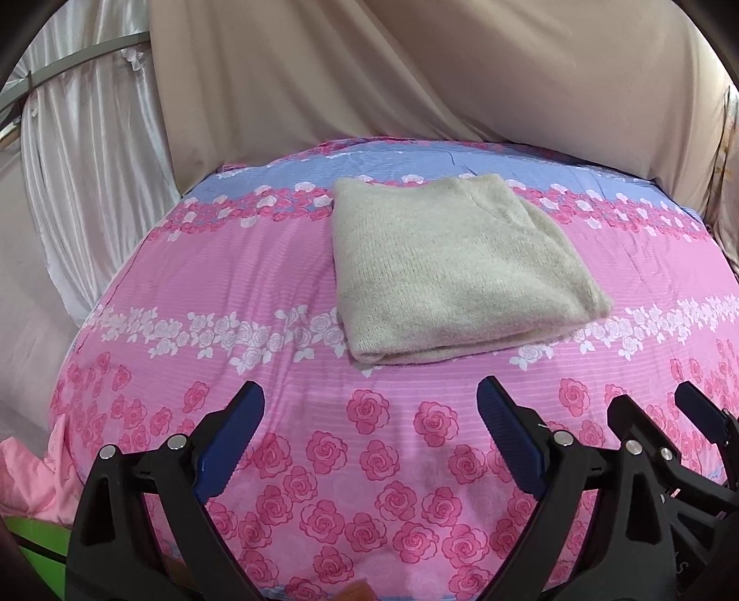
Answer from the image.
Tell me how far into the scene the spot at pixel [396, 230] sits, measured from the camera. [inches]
10
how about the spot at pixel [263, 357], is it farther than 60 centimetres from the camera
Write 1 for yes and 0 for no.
0
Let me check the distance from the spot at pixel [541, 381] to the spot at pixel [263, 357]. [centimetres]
26
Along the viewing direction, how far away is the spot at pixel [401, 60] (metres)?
0.43
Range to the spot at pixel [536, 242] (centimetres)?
22
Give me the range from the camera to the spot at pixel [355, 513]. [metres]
0.17
